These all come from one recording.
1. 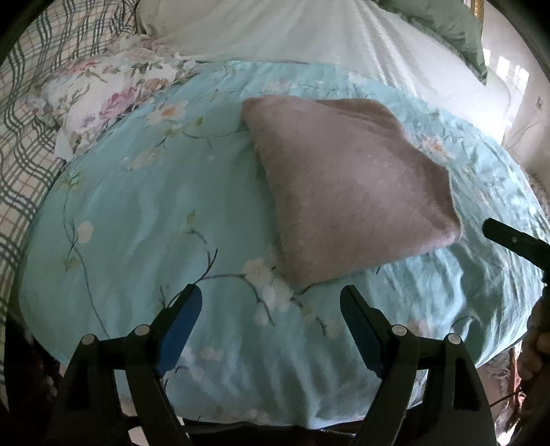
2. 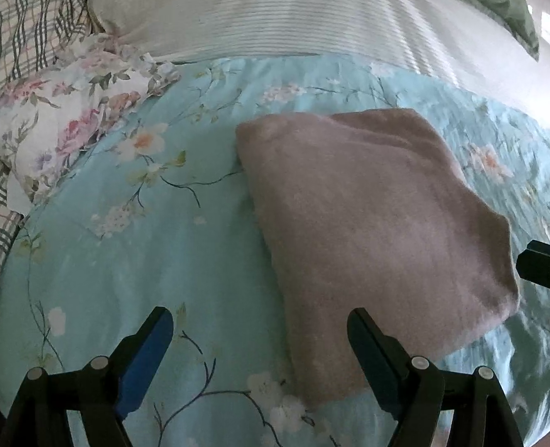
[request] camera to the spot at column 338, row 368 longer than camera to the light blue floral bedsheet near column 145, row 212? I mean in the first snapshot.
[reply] no
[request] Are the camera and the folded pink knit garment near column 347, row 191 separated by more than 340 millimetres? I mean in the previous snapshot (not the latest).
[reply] no
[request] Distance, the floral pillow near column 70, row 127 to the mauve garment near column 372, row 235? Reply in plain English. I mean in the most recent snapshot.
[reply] About 480 millimetres.
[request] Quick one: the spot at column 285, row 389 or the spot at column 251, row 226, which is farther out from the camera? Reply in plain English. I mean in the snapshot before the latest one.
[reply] It would be the spot at column 251, row 226.
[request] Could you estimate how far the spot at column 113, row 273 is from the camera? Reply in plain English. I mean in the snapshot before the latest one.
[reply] Estimated at 165 millimetres.
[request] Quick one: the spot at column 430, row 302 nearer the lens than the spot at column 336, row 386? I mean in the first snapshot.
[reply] no
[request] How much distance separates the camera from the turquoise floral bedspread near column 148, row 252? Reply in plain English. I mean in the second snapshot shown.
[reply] The camera is 229 millimetres from the turquoise floral bedspread near column 148, row 252.
